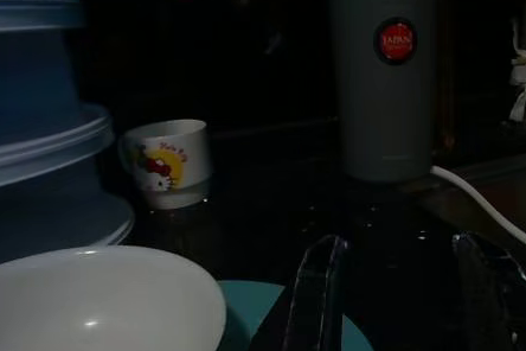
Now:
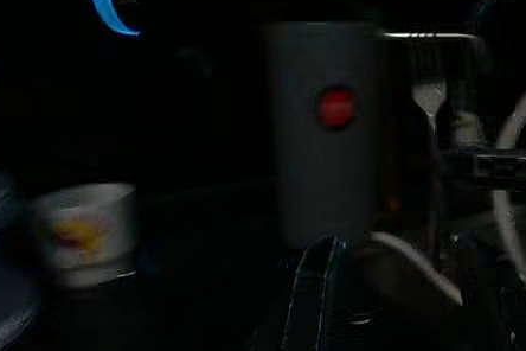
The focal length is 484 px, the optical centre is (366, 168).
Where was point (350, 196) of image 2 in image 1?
[409, 129]
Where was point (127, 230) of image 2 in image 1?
[205, 159]
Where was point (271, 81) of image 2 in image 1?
[333, 17]
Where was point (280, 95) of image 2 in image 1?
[341, 30]
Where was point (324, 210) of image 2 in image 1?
[384, 142]
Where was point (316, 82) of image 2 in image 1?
[377, 16]
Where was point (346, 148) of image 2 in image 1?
[405, 82]
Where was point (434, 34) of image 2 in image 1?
out of view
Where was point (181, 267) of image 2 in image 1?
[253, 194]
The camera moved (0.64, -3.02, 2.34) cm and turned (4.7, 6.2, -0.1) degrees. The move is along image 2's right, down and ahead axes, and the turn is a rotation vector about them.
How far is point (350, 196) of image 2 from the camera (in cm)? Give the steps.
Same point in image 1: (409, 129)
Lens distortion: small
With the camera's turn undone = (409, 129) rotated by (-4.7, -6.2, 0.1) degrees = (356, 169)
Shift in y = 169 − 196 = -27 px
Pixels from centre = 169 − 168 = 1 px
Depth = (focal length × move down − pixels from centre × move ahead) ÷ shift = (484 × (-3.02) − 1 × 2.34) ÷ (-27) = (-1461.68 − 2.34) ÷ (-27) = -1464.02 ÷ (-27) = 54.2 cm
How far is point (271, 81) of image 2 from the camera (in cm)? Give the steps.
Same point in image 1: (333, 17)
Lens distortion: small
With the camera's turn undone = (333, 17) rotated by (-4.7, -6.2, 0.1) degrees = (281, 58)
Shift in y = 58 − 81 = -23 px
Pixels from centre = 58 − 168 = -110 px
Depth = (focal length × move down − pixels from centre × move ahead) ÷ shift = (484 × (-3.02) − (-110) × 2.34) ÷ (-23) = (-1461.68 − (-257.4)) ÷ (-23) = -1204.28 ÷ (-23) = 52.4 cm
